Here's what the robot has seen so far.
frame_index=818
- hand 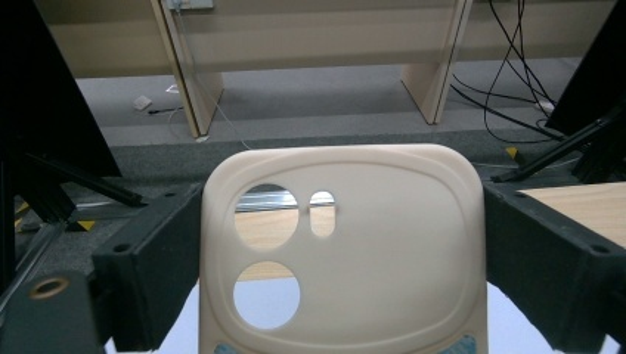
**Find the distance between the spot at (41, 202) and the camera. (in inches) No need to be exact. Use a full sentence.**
The distance between the lens and the spot at (41, 202) is 41 in.

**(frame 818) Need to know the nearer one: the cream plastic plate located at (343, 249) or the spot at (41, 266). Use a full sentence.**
Of the cream plastic plate located at (343, 249) and the spot at (41, 266), nearest the camera position is the cream plastic plate located at (343, 249).

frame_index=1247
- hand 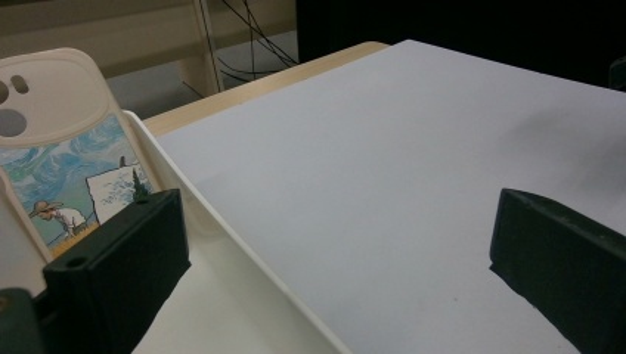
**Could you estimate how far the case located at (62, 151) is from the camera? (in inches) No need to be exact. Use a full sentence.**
The case located at (62, 151) lies at roughly 8 in from the camera.

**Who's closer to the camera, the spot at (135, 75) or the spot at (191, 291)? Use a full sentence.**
The nearer to the camera, of the spot at (135, 75) and the spot at (191, 291), is the spot at (191, 291).

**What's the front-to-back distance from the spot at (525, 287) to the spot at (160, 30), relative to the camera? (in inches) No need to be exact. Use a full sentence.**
The spot at (160, 30) is farther from the camera than the spot at (525, 287) by 54 in.

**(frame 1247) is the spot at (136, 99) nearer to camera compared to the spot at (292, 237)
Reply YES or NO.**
NO

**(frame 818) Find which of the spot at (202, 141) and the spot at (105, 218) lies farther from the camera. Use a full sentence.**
Of the spot at (202, 141) and the spot at (105, 218), the more distant from the viewpoint is the spot at (202, 141).

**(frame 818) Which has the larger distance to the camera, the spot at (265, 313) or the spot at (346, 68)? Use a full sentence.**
For the spot at (265, 313) versus the spot at (346, 68), the deeper object is the spot at (346, 68).

